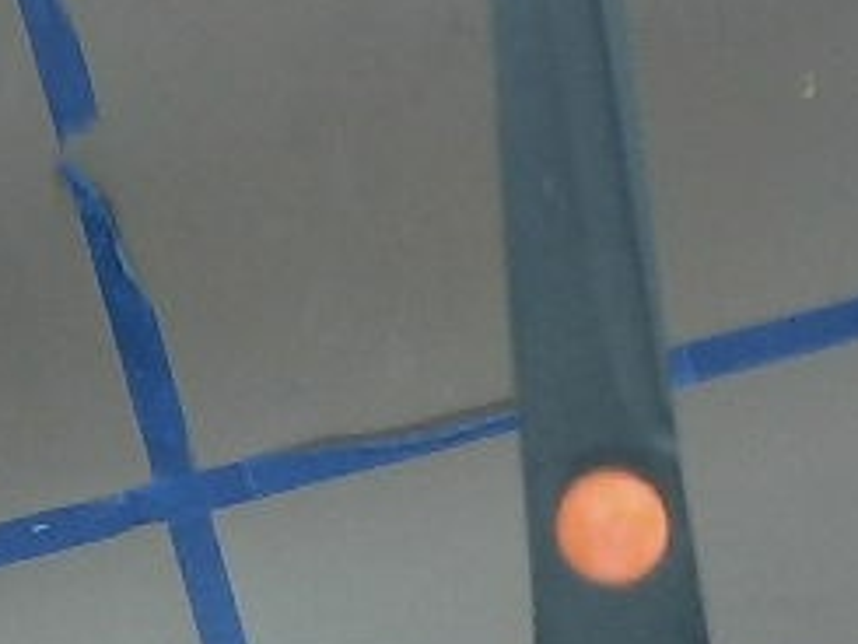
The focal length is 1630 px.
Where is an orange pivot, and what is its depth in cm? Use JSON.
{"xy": [614, 530], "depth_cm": 14.2}
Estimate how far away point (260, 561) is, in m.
0.37
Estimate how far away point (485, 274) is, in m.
0.36
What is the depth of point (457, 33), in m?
0.35
